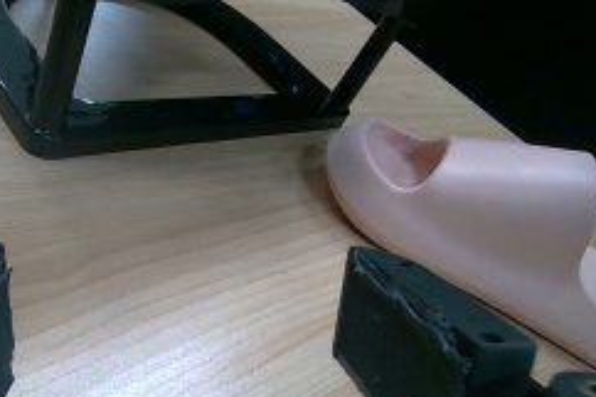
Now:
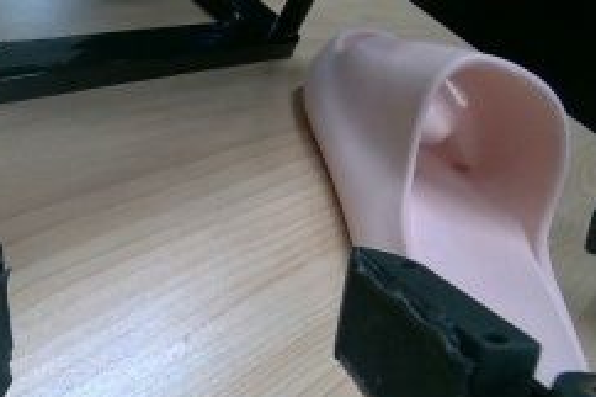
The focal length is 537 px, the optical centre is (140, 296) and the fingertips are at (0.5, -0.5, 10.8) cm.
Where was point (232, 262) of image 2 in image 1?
[290, 309]
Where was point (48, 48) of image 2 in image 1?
[137, 108]
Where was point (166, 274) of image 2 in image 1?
[235, 315]
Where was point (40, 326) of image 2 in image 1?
[131, 350]
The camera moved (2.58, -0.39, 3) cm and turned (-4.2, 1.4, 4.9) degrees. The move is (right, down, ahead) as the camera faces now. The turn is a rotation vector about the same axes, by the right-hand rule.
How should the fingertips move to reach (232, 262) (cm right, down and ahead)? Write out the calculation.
In image 1: (290, 309)
Lens distortion: small
With the camera's turn undone = (290, 309) rotated by (4.2, -1.4, -4.9) degrees = (275, 257)
Parallax in x = 275 - 232 = 43 px
Pixels from centre = 275 - 140 = 135 px
Depth = (focal length × move right - pixels from centre × move ahead) / parallax = (537 × 2.58 - 135 × 3) / 43 = (1385.46 - 405) / 43 = 980.46 / 43 = 22.8 cm
Right of the camera = (x - centre x) × depth / focal length = (232 - 140) × 22.8 / 537 = 3.9 cm
Down from the camera = (y - centre y) × depth / focal length = (262 - 296) × 22.8 / 537 = -1.4 cm
From the fingertips = (right, down, depth) - fingertips = (3.9, -1.4, 22.8) - (0.5, -0.5, 10.8) = (3.4, -0.9, 12.0) cm
Would the fingertips close on that exact spot? no
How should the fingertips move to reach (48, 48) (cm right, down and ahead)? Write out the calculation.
In image 1: (137, 108)
Lens distortion: small
With the camera's turn undone = (137, 108) rotated by (4.2, -1.4, -4.9) degrees = (105, 64)
Parallax in x = 105 - 48 = 57 px
Pixels from centre = 105 - 140 = -35 px
Depth = (focal length × move right - pixels from centre × move ahead) / parallax = (537 × 2.58 - (-35) × 3) / 57 = (1385.46 - (-105)) / 57 = 1490.46 / 57 = 26.1 cm
Right of the camera ≈ -4.6 cm
Down from the camera ≈ -12.2 cm
From the fingertips = (right, down, depth) - fingertips = (-4.6, -12.2, 26.1) - (0.5, -0.5, 10.8) = (-5.1, -11.7, 15.3) cm
Would the fingertips close on that exact spot? no
